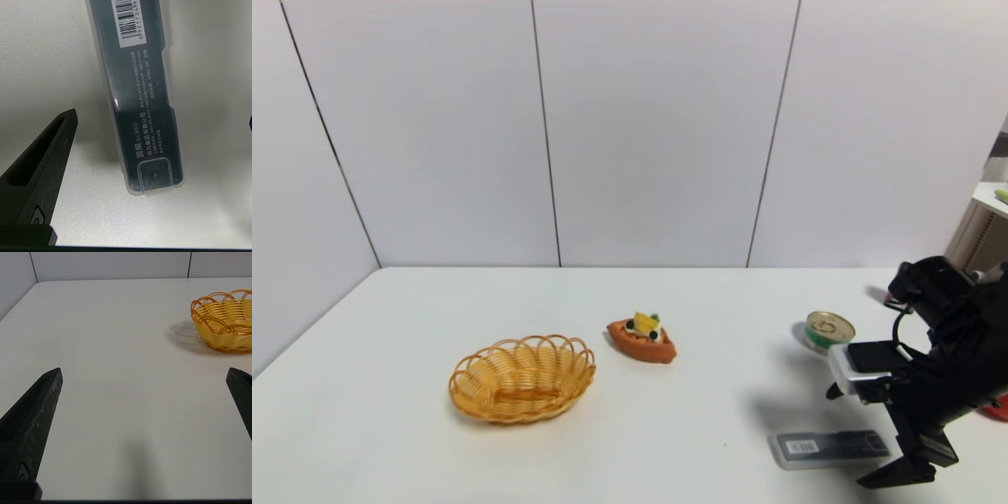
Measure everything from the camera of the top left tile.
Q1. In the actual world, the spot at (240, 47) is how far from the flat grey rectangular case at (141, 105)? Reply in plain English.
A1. 7.0 cm or so.

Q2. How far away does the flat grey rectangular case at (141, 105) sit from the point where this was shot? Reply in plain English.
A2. Around 12.2 cm.

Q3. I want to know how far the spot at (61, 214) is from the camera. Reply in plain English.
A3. I'd estimate 15.3 cm.

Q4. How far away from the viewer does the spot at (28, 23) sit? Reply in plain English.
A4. Its depth is about 12.4 cm.

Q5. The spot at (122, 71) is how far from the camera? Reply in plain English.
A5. 11.7 cm, roughly.

